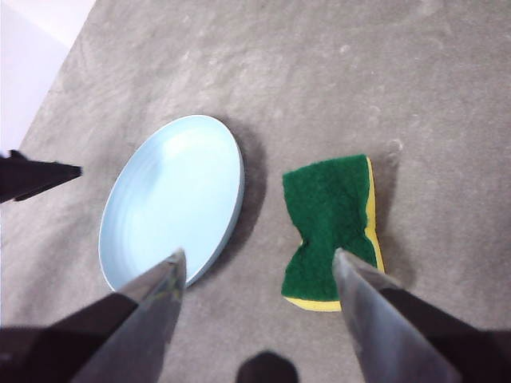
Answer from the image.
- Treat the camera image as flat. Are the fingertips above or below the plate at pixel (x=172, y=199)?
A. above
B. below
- B.
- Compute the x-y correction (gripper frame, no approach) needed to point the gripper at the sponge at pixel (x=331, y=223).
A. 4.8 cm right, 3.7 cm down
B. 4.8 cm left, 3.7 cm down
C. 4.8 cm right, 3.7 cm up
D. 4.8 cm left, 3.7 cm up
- A.
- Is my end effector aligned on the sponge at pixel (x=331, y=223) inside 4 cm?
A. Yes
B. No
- B.
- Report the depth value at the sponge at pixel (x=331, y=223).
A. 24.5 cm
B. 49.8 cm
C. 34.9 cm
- A.
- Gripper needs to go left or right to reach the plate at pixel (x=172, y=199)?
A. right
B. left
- B.
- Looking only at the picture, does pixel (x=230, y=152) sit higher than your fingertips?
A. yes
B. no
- A.
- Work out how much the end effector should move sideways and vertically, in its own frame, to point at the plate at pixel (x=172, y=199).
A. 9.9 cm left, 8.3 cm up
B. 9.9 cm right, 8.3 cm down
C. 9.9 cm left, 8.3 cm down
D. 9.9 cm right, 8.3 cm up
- C.
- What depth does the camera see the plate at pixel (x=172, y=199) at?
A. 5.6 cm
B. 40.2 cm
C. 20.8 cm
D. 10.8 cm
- B.
